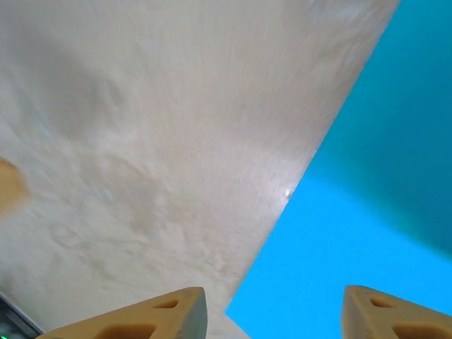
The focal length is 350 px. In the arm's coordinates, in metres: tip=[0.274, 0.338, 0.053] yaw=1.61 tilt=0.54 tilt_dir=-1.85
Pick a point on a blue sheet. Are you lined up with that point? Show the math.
Blue sheet: pixel (421, 203)
Going straight down, the gripper lands at: (333, 237)
Gap right in the picture: about 0.030 m
Gap up in the picture: about 0.020 m
Picture right, in the arm's axes = (cos(yaw), sin(yaw)) = (cos(1.61), sin(1.61)) = (-0.039, 0.999)
Picture up, in the arm's axes = (-sin(yaw), cos(yaw)) = (-0.999, -0.039)
Move = gap right * picture right + gap up * picture up = 0.030 * (-0.039, 0.999) + 0.020 * (-0.999, -0.039) = (-0.021, 0.029) m
Target = tip + move = (0.274, 0.338) + (-0.021, 0.029) = (0.253, 0.367) m
Distance to move = sqrt((-0.021)^2 + 0.029^2) = 0.036 m
Lined up (within 0.02 m)? 0.036 >= 0.02, so no
